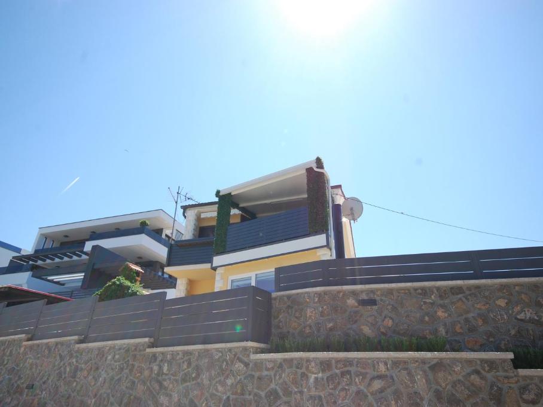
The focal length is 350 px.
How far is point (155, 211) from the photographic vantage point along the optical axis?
35.0 meters

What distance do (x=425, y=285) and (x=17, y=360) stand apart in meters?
13.3

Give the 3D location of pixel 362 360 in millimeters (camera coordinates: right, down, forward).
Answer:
(1642, 2855, 6325)

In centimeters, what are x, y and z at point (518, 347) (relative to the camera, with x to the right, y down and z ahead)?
(464, 271, 657)

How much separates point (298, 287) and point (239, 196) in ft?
28.9

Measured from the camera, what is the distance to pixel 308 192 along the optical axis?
14.2 metres

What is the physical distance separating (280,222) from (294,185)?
2.25 metres

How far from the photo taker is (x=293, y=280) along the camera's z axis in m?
9.06

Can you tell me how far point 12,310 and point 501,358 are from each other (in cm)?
1589

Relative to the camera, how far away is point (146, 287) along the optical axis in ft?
80.8

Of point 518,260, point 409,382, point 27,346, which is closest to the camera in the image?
point 409,382

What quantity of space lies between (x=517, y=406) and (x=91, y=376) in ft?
32.4

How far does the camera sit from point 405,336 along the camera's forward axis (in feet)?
24.2

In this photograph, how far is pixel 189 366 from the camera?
7.91 meters

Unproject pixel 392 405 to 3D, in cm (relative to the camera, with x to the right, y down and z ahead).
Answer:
(202, 338, 583)

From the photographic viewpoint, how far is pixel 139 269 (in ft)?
44.2

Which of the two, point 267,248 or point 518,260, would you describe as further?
point 267,248

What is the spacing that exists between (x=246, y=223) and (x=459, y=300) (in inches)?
387

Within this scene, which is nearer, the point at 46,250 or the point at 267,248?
the point at 267,248

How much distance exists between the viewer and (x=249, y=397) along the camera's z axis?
687 cm

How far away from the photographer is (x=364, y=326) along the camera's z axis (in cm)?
779

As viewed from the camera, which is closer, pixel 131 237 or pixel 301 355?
pixel 301 355

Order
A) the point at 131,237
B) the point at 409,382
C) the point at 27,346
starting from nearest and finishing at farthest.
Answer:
the point at 409,382 < the point at 27,346 < the point at 131,237
